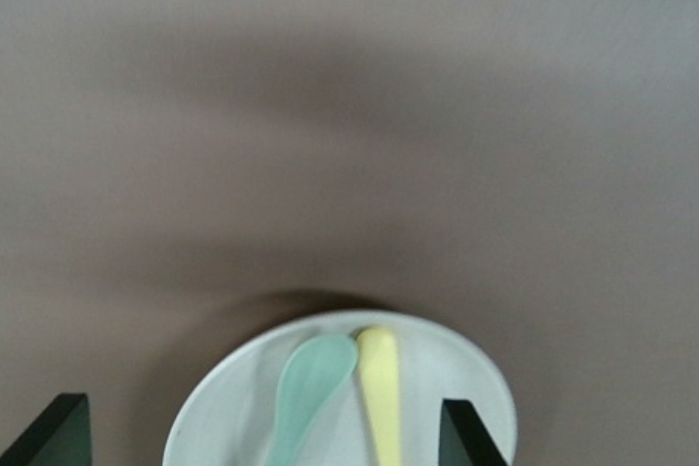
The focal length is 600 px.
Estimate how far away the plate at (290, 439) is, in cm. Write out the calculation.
Actual span ≈ 19.5 cm
Edges: (167, 439), (515, 439)
Apparent span = 515 - 167 = 348 px
Distance = focal length × actual span / apparent span = 600 × 19.5 / 348 = 33.6 cm
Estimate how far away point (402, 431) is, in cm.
35.5
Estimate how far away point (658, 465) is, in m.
0.396
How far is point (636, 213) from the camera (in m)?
0.328
